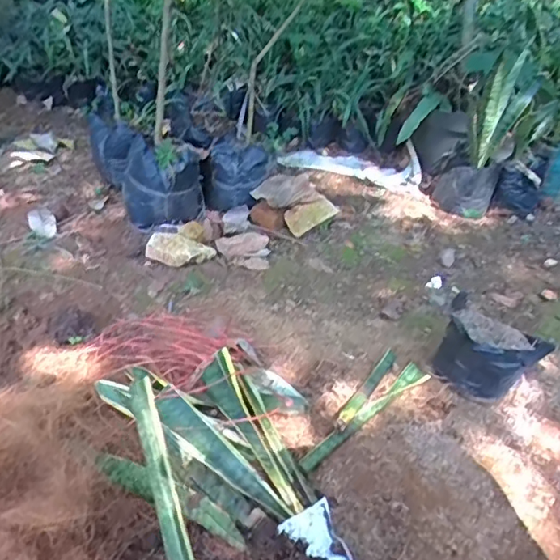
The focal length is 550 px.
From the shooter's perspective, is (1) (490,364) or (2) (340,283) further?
(2) (340,283)

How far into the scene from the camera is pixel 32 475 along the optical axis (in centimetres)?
61.6

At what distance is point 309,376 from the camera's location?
0.916 metres

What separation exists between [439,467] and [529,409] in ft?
0.715

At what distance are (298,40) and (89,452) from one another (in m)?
1.551

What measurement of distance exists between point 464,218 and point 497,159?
0.521 feet

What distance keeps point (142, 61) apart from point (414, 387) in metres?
1.481

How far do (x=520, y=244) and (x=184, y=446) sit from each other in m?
0.964

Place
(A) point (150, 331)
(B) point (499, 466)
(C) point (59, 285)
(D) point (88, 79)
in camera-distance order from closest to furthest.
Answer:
(B) point (499, 466), (A) point (150, 331), (C) point (59, 285), (D) point (88, 79)

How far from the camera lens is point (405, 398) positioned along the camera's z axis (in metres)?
0.910

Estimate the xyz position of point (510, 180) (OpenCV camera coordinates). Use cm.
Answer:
(57.4, -24.7, 135.9)

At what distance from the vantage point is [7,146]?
1638mm

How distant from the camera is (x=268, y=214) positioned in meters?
1.254

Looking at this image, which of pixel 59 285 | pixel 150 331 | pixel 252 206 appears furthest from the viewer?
pixel 252 206

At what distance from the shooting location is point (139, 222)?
1286 mm

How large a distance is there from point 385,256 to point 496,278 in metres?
0.244

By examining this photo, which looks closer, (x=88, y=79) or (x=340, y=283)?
(x=340, y=283)

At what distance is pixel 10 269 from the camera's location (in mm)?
1147

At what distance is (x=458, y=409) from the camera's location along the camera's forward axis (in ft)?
2.929

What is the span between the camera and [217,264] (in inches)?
46.39

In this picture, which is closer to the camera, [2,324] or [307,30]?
[2,324]

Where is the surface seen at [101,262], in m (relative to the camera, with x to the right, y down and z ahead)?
(-0.386, -0.038, 1.180)

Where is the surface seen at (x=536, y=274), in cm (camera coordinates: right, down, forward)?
(57.4, -1.2, 122.2)
